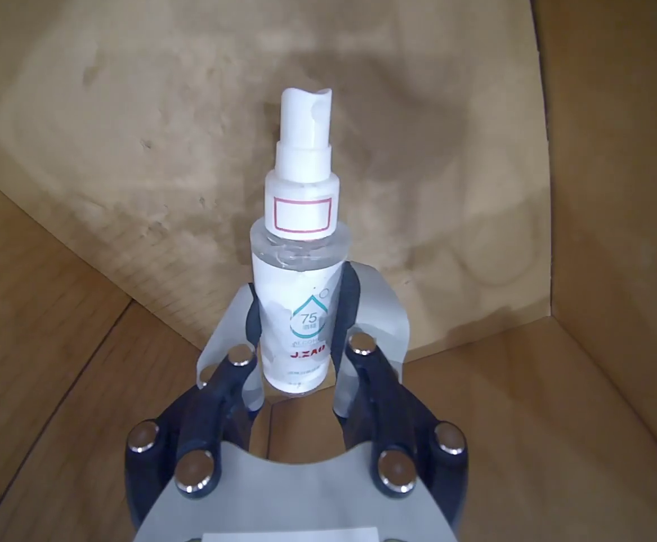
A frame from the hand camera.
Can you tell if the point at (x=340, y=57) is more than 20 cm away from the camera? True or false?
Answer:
False.
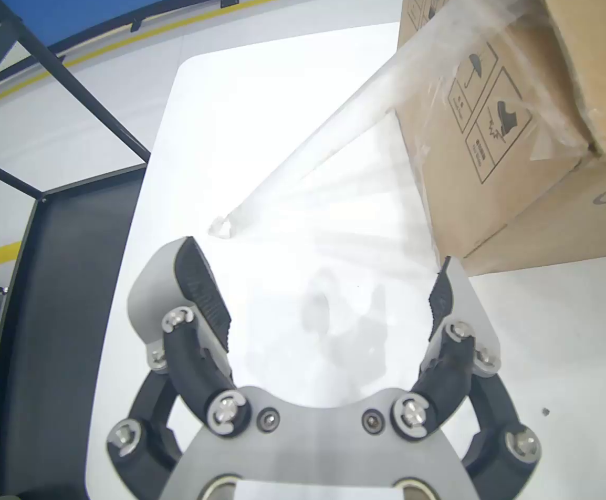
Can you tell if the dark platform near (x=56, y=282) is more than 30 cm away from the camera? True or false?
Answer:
True.
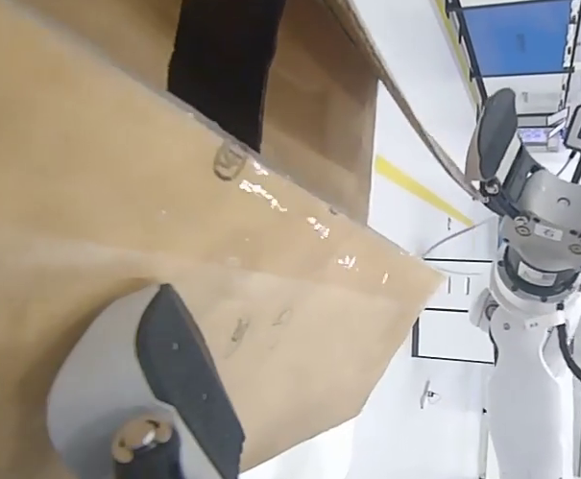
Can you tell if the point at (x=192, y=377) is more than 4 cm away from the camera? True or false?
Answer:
True.
